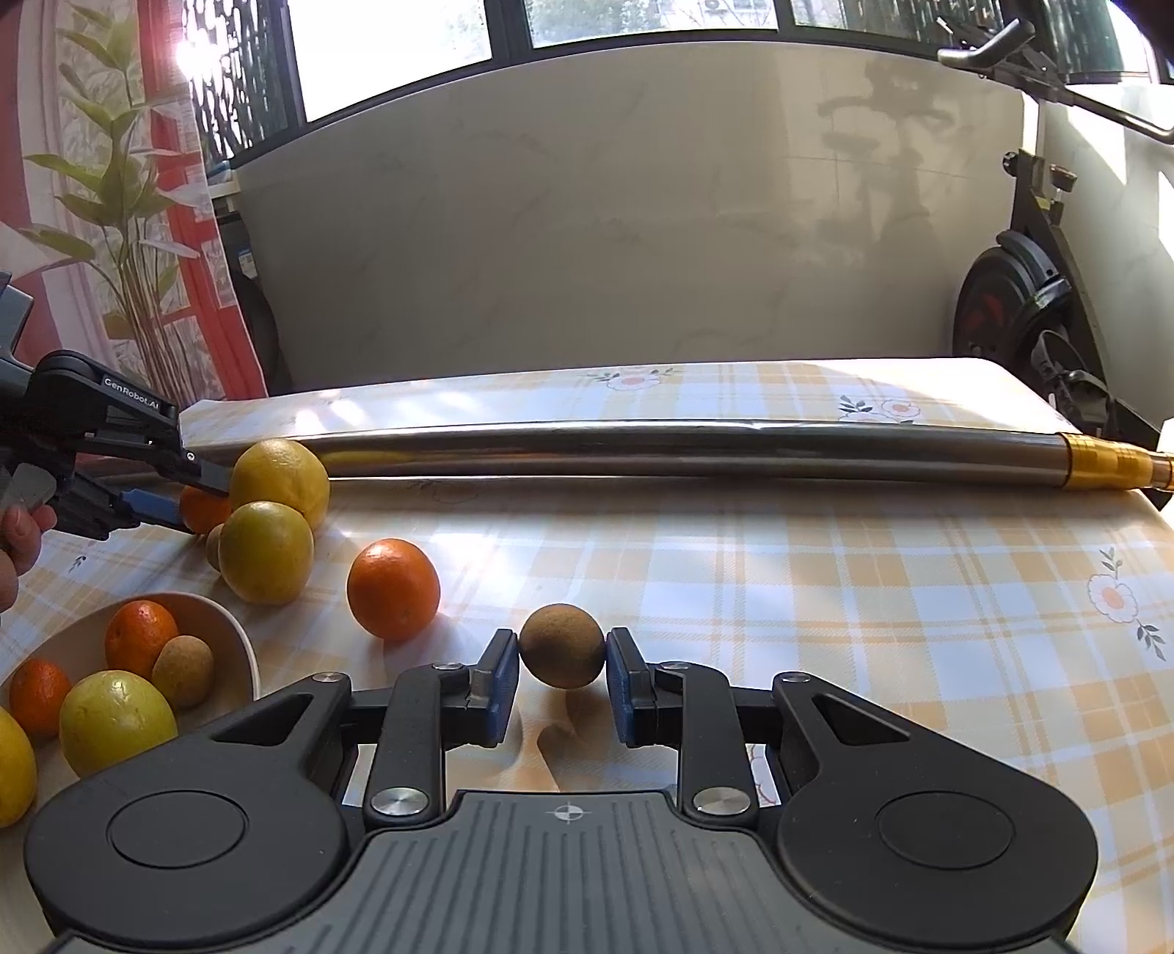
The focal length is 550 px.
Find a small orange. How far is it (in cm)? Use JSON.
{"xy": [200, 511], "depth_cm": 27.8}
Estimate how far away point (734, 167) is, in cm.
105.6
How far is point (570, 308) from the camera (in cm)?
136.4
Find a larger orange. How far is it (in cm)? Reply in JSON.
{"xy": [395, 587], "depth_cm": 19.0}
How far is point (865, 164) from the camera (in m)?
0.951
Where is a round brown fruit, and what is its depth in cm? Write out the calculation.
Position in the image: (563, 645)
Endpoints: (561, 603), (561, 688)
Size in the image = 688 - 603 = 85 px
Real size ≈ 2.2 cm
Depth = focal length × real size / size in the image = 550 × 2.2 / 85 = 14.2 cm
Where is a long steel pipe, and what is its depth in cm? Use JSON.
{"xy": [660, 439], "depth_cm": 25.5}
